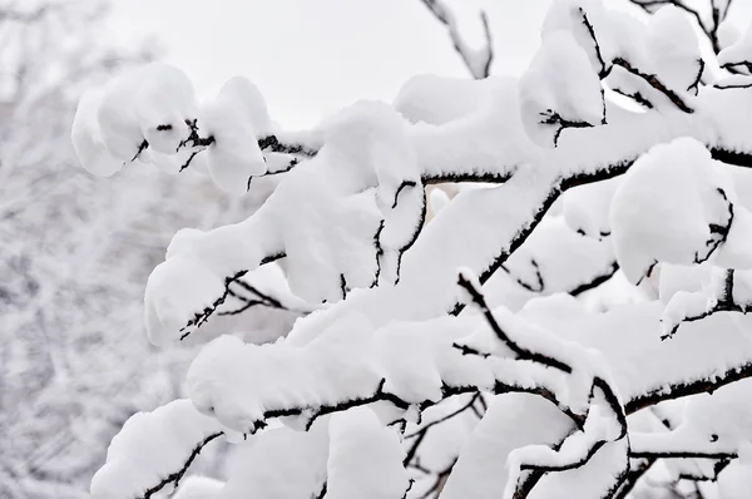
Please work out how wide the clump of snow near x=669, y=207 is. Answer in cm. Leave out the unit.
10
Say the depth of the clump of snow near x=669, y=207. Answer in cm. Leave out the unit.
83
